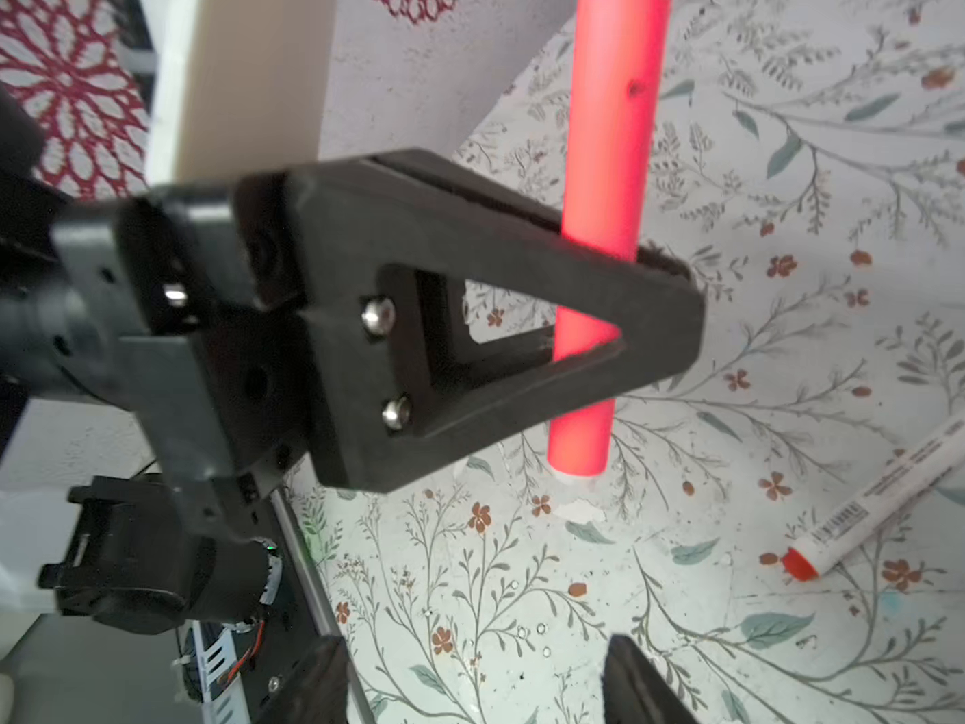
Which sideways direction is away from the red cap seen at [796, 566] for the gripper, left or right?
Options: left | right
left
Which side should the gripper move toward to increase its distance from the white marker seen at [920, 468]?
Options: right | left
left
